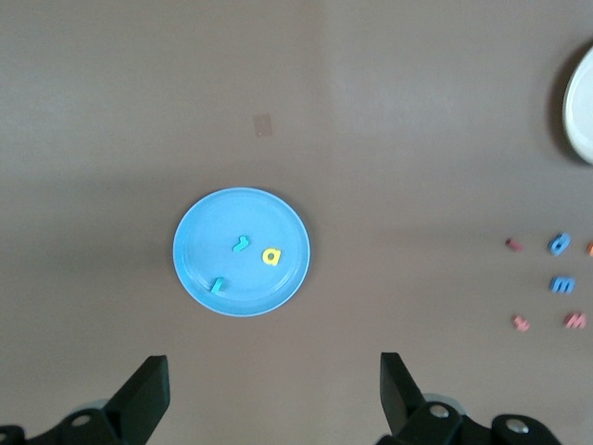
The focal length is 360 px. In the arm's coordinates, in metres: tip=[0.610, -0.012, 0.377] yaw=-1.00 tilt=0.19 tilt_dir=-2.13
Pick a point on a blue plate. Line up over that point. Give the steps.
Blue plate: at (242, 247)
Going straight down, the gripper lands at: (270, 203)
Gap right in the picture: about -0.046 m
Gap up in the picture: about -0.067 m
Picture right, in the arm's axes = (cos(yaw), sin(yaw)) = (cos(-1.00), sin(-1.00)) = (0.540, -0.841)
Picture up, in the arm's axes = (-sin(yaw), cos(yaw)) = (0.841, 0.540)
Move = gap right * picture right + gap up * picture up = -0.046 * (0.540, -0.841) + (-0.067) * (0.841, 0.540) = (-0.081, 0.003) m
New position = tip + move = (0.610, -0.012) + (-0.081, 0.003) = (0.529, -0.009) m
Distance to move = sqrt((-0.081)^2 + 0.003^2) = 0.081 m
Lined up before the move (within 0.02 m)? 0.081 >= 0.02, so no
